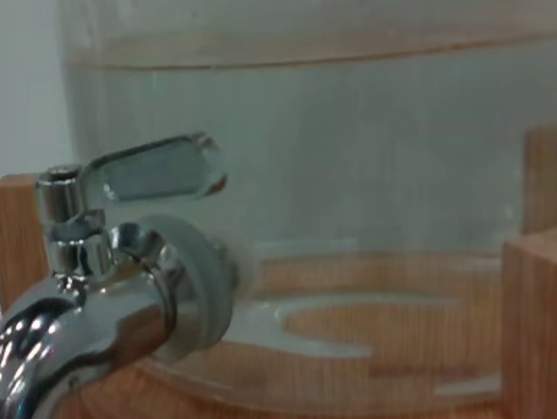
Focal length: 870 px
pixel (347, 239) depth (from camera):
19.4 cm
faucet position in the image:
(101, 294)
